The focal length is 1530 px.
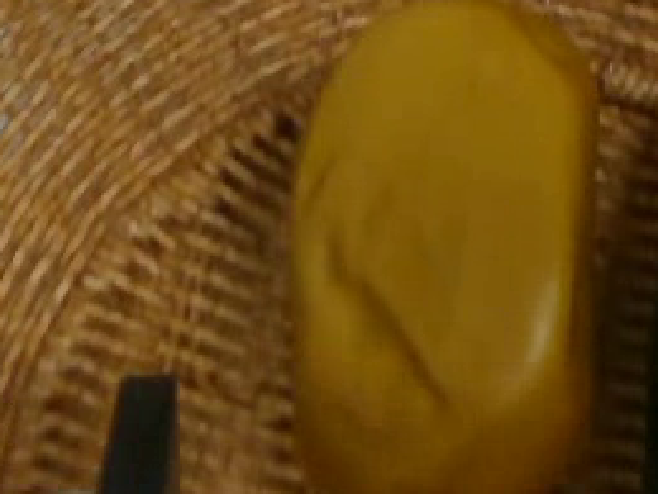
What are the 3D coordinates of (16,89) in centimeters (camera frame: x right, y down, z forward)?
(-5.9, -3.0, 28.6)

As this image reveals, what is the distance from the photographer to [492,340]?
0.229 metres

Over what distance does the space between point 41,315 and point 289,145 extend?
0.059 m

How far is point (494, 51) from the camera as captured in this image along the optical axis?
253mm

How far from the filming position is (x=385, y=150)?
247 millimetres

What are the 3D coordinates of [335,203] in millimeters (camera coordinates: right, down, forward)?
(1, -7, 247)

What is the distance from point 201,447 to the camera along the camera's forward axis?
0.955ft

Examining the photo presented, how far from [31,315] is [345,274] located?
0.083m

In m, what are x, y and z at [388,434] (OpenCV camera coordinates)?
(0.009, 0.029, 0.233)

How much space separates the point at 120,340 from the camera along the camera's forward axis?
0.299 metres

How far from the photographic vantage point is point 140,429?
0.529 feet

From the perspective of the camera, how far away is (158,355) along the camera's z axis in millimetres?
297

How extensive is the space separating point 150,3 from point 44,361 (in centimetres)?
7.2

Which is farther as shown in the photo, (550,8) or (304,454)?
(550,8)

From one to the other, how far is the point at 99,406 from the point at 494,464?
0.094 metres

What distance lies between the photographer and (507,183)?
240 millimetres

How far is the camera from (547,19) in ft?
0.968

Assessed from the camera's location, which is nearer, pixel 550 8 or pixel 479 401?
pixel 479 401

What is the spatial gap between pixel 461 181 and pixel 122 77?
85mm

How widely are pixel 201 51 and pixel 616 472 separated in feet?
0.365
